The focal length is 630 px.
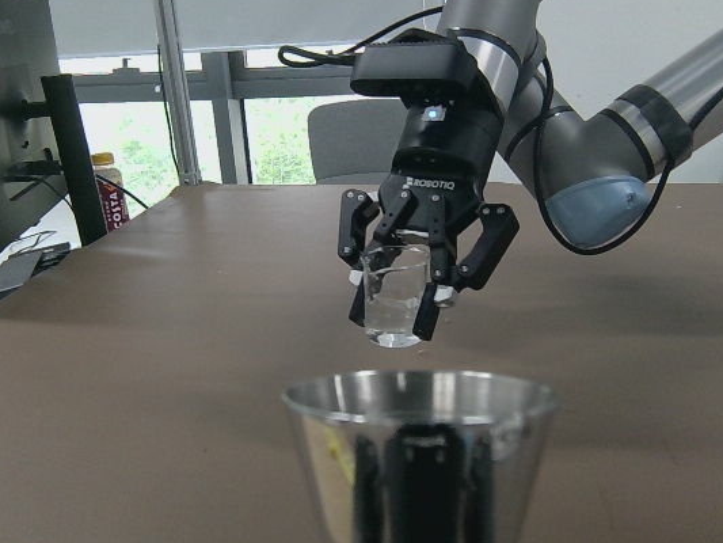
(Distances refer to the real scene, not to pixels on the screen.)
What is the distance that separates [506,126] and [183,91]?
29.88 inches

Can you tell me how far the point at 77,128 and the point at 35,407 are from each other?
499mm

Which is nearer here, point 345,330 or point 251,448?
point 251,448

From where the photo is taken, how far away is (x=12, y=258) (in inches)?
39.04

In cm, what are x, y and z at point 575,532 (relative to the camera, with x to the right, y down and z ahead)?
(12.6, 15.4, 37.0)

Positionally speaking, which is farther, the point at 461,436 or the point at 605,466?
the point at 605,466

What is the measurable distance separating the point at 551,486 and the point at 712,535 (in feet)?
0.30

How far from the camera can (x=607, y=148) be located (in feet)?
1.69

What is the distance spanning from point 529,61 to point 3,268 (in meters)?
0.83

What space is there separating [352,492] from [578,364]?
1.454ft

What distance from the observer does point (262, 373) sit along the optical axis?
55.3 cm

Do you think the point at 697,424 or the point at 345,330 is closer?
the point at 697,424

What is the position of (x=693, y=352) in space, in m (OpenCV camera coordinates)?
(0.294, 0.071, 0.558)

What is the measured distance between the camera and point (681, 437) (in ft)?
1.47

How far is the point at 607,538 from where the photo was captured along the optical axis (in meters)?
0.36

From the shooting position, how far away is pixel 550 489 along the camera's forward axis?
0.41m

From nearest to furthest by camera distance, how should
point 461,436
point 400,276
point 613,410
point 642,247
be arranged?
point 461,436, point 400,276, point 613,410, point 642,247

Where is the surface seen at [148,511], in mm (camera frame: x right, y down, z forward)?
(-136, 153, 400)

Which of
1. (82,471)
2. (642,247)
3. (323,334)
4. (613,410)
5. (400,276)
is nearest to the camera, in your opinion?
(400,276)

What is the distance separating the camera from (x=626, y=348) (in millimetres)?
568

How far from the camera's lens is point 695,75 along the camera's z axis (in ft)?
1.66

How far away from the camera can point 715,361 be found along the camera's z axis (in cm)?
54.2

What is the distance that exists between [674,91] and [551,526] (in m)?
0.35
